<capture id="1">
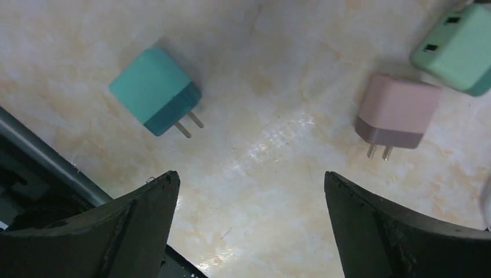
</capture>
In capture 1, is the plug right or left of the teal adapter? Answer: right
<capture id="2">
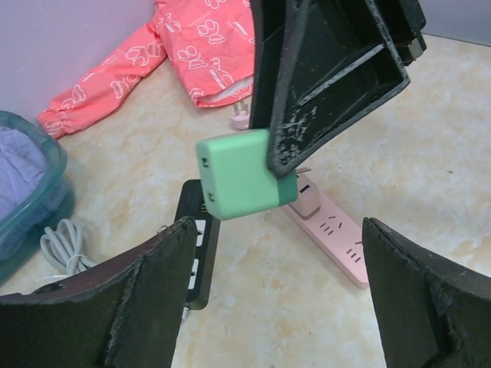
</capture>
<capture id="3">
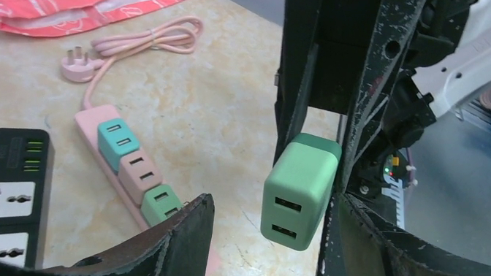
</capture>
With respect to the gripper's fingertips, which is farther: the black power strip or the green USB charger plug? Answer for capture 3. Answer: black power strip
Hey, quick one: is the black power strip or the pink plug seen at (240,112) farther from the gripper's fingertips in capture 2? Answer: pink plug
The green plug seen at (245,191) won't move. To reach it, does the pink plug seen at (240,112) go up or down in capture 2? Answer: down
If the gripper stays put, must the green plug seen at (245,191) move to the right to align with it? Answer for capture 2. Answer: Yes
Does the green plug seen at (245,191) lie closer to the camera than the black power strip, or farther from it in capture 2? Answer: closer
